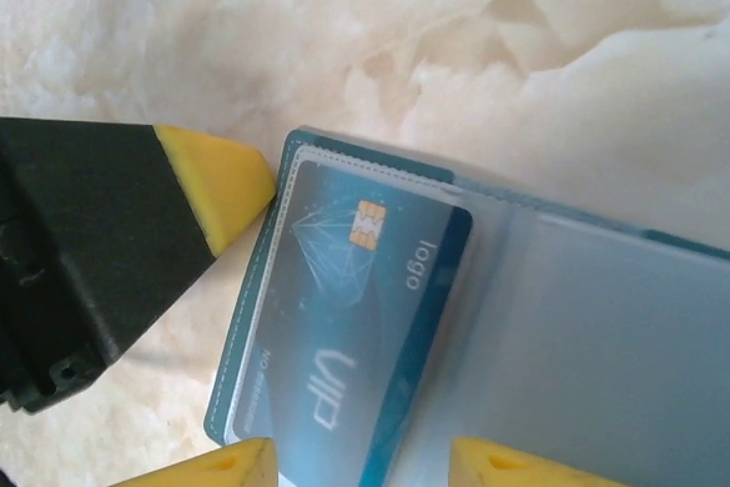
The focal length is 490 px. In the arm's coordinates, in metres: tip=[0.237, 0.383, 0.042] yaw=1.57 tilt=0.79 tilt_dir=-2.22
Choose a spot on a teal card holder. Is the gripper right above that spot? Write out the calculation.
Teal card holder: at (610, 347)
Spot straight below the gripper: (437, 425)
Offset right in the image ≈ 0.037 m
Offset up in the image ≈ 0.021 m
Image right, in the arm's axes = (cos(yaw), sin(yaw)) = (cos(1.57), sin(1.57)) = (0.001, 1.000)
Image up, in the arm's axes = (-sin(yaw), cos(yaw)) = (-1.000, 0.001)
Move = offset right × image right + offset up × image up = 0.037 × (0.001, 1.000) + 0.021 × (-1.000, 0.001) = (-0.021, 0.037) m
Goal = tip + move = (0.237, 0.383) + (-0.021, 0.037) = (0.216, 0.420) m
Distance to move = √((-0.021)² + 0.037²) = 0.043 m
Lined up (within 0.02 m)? 0.043 ≥ 0.02, so no
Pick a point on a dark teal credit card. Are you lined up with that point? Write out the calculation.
Dark teal credit card: at (350, 347)
Spot straight below the gripper: (437, 425)
Offset right in the image ≈ -0.022 m
Offset up in the image ≈ 0.017 m
Image right, in the arm's axes = (cos(yaw), sin(yaw)) = (cos(1.57), sin(1.57)) = (0.001, 1.000)
Image up, in the arm's axes = (-sin(yaw), cos(yaw)) = (-1.000, 0.001)
Move = offset right × image right + offset up × image up = -0.022 × (0.001, 1.000) + 0.017 × (-1.000, 0.001) = (-0.017, -0.022) m
Goal = tip + move = (0.237, 0.383) + (-0.017, -0.022) = (0.220, 0.361) m
Distance to move = √((-0.017)² + (-0.022)²) = 0.028 m
Lined up (within 0.02 m)? 0.028 ≥ 0.02, so no
